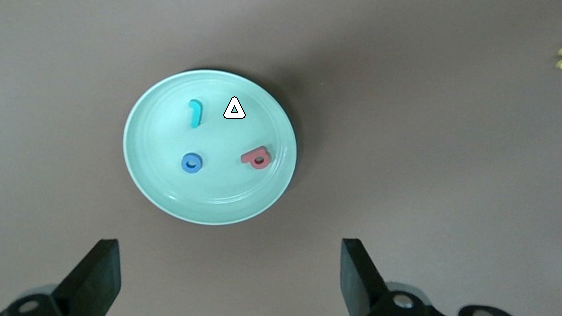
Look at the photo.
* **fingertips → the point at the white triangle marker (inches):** 10.4
